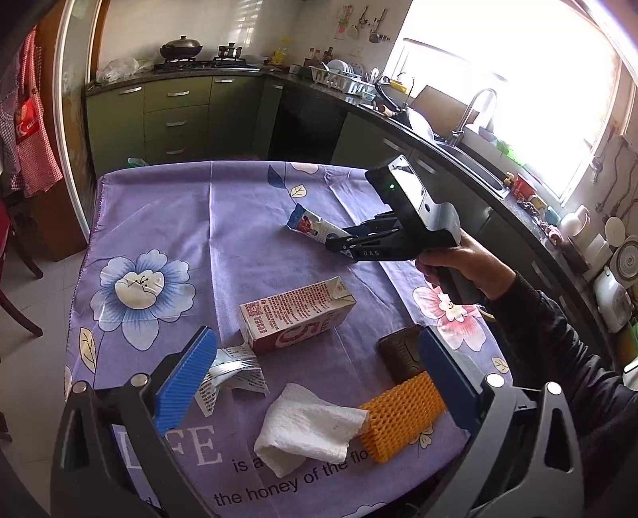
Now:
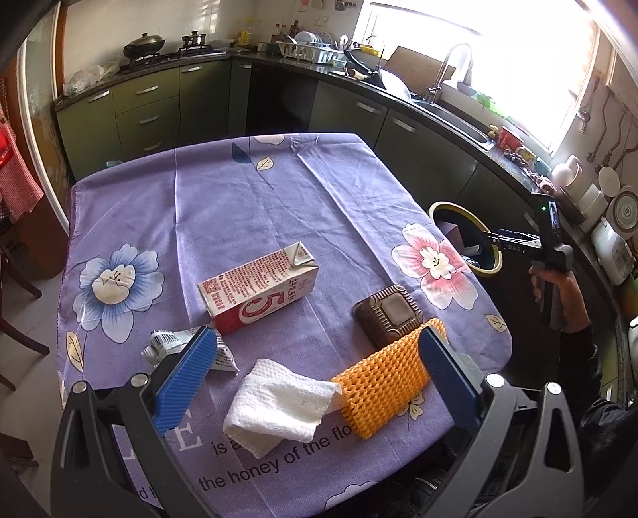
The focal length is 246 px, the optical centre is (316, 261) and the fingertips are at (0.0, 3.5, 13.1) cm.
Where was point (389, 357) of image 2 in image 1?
[410, 390]
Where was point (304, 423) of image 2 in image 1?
[336, 446]
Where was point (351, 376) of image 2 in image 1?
[376, 405]
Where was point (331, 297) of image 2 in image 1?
[358, 331]
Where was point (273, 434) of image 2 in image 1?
[307, 455]
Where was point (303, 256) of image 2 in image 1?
[341, 290]
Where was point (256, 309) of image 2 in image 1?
[292, 335]
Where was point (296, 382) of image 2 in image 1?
[329, 408]
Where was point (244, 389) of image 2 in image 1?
[279, 411]
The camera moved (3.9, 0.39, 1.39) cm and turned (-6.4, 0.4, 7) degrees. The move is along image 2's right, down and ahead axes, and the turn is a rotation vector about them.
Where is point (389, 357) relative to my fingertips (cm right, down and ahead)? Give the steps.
Match in image 1: (410, 390)
Lens distortion: too large to triangulate
Depth by eye ≈ 21.2 cm
Right of the camera ≈ 6.9 cm
Down from the camera ≈ 9.1 cm
From the fingertips = (right, down, depth) − fingertips = (6.9, 9.1, 21.2) − (0.0, 3.5, 13.1) = (6.9, 5.6, 8.1) cm
Between the fingers? no
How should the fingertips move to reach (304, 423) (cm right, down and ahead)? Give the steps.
Match in image 1: (336, 446)
Lens distortion: too large to triangulate
Depth by eye ≈ 14.9 cm
Right of the camera ≈ -0.9 cm
Down from the camera ≈ 11.7 cm
From the fingertips = (right, down, depth) − fingertips = (-0.9, 11.7, 14.9) − (0.0, 3.5, 13.1) = (-0.9, 8.2, 1.8) cm
Between the fingers? no
